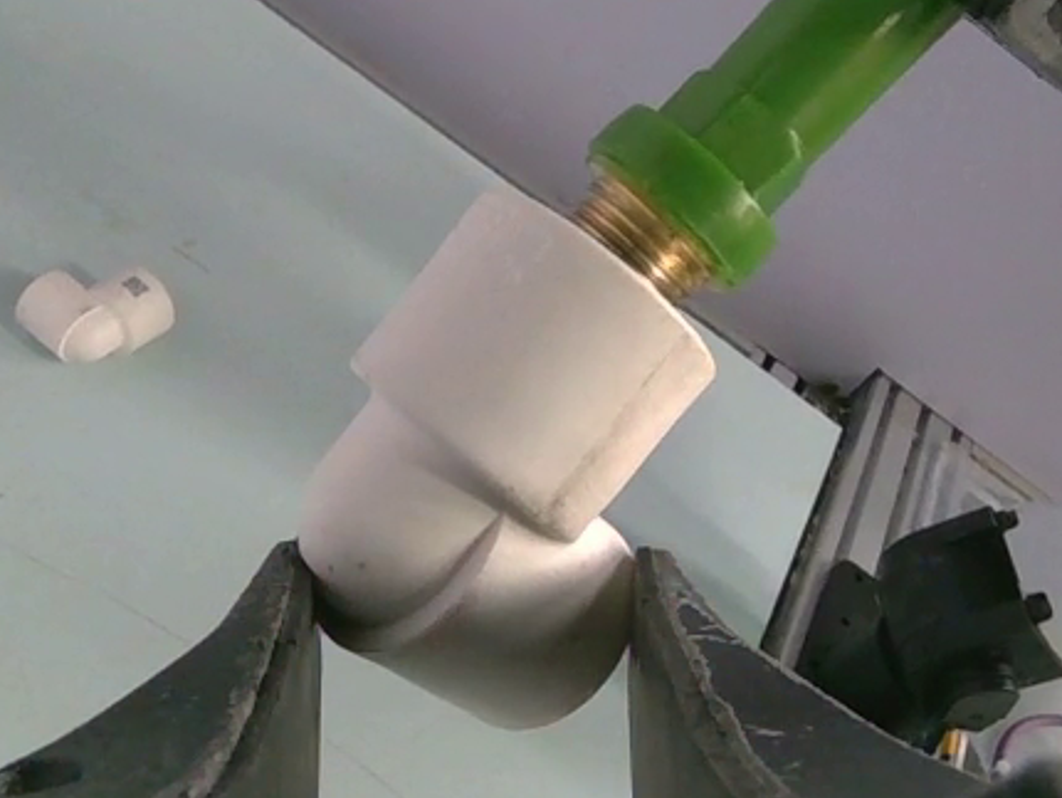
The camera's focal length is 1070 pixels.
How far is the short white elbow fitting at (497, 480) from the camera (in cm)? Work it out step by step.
Physical size ≈ 5.8 cm
Opposite edges: (424, 684), (585, 236)
Size in the image = sqrt((585 - 424)^2 + (684 - 236)^2) = 476 px
Depth = focal length * physical size / size in the image = 1070 * 5.8 / 476 = 13.0 cm
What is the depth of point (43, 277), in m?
0.513
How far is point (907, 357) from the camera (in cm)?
81.1
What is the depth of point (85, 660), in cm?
44.2
